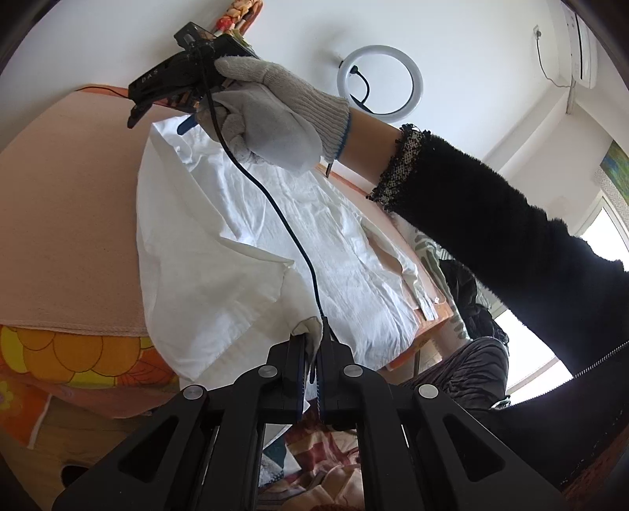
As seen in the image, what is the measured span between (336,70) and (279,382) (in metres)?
0.78

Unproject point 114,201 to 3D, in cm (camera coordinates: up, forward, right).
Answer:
(6.4, 19.2, -21.2)

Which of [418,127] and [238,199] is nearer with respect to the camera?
[238,199]

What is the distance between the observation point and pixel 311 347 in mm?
102

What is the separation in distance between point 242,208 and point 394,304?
0.31 meters

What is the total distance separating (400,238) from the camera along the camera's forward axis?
35.55 inches

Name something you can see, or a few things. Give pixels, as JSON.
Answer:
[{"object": "white shirt", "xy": [252, 252]}, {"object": "ring light", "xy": [379, 81]}]

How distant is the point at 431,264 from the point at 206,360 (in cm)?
97.8

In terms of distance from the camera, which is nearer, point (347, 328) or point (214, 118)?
point (214, 118)

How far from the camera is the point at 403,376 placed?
3.072 ft

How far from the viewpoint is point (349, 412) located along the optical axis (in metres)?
0.06

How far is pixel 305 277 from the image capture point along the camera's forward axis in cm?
31.1

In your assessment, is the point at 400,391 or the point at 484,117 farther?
the point at 484,117

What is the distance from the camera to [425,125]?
0.84m

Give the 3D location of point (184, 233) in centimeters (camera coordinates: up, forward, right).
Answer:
(2.4, 19.2, -11.1)

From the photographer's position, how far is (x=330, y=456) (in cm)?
49.5

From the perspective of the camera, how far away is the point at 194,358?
5.60 inches

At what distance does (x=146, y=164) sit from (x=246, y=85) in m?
0.16
